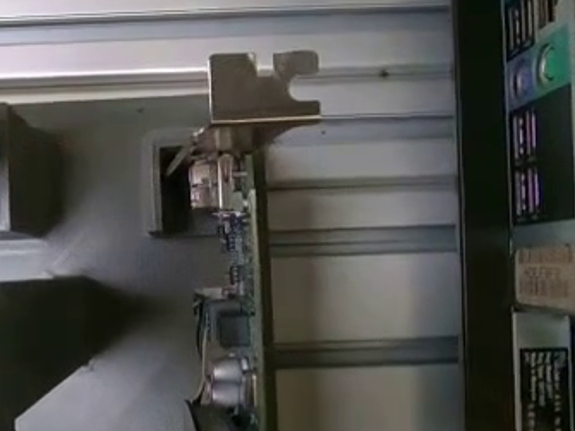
Tell me the distance between the camera and the gpu at (234, 323).
0.162 meters
Tell me the distance between the camera and the point at (503, 363).
0.227 meters
Tell me the distance between the camera and the silver bracket at (258, 102).
0.115 meters
Tell me the distance between the camera and the point at (136, 358).
0.226 meters
Tell me the distance between the camera and the point at (223, 385).
0.163 meters
Tell me the distance between the camera and the point at (378, 282).
0.244 meters
Could you tell me how far apart the point at (280, 7) and the gpu at (234, 323) really are?
0.133 meters
